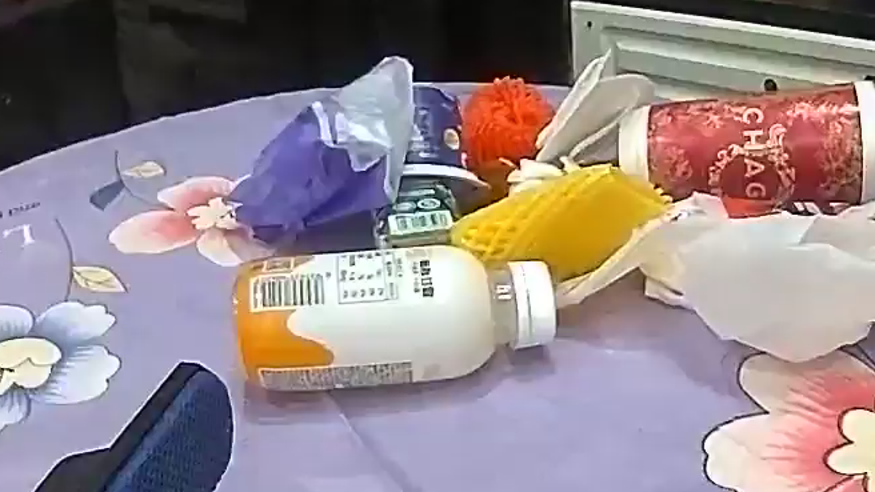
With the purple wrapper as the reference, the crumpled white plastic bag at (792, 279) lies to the right in the picture.
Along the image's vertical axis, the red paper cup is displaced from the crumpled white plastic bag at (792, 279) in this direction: up.
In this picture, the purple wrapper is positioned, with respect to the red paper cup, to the left.
